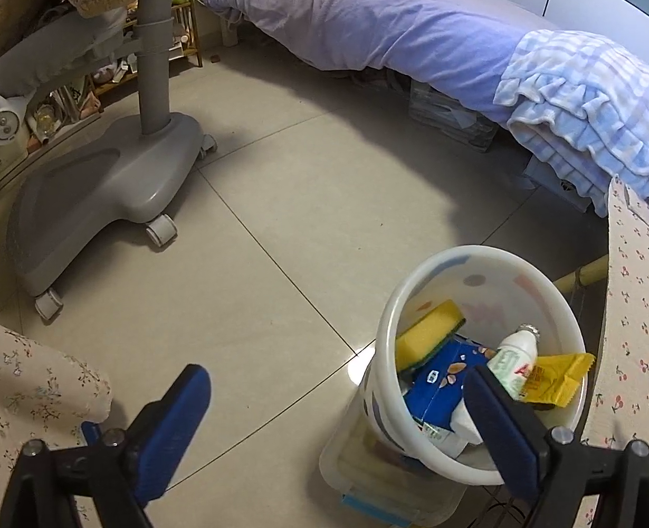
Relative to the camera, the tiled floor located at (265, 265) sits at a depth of five hundred ninety-nine millimetres.
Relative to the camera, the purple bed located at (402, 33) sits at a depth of five hundred eighty-three millimetres.
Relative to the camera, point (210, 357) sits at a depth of four hundred ninety-seven millimetres.
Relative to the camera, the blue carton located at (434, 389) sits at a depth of two hundred seventy millimetres.
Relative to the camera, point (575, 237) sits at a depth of six hundred seventy-nine millimetres.
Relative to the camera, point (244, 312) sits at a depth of five hundred forty-five millimetres.
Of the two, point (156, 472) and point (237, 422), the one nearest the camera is point (156, 472).
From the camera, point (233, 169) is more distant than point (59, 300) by two hundred thirty millimetres.
